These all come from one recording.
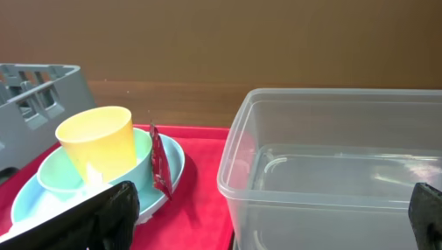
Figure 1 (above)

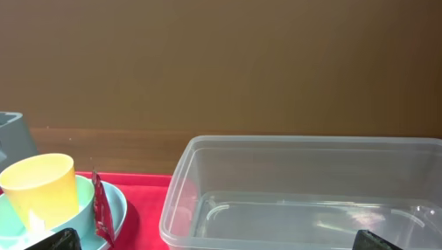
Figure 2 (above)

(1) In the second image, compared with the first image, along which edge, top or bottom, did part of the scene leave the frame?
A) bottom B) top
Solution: A
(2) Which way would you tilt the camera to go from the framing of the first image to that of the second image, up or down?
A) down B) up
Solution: B
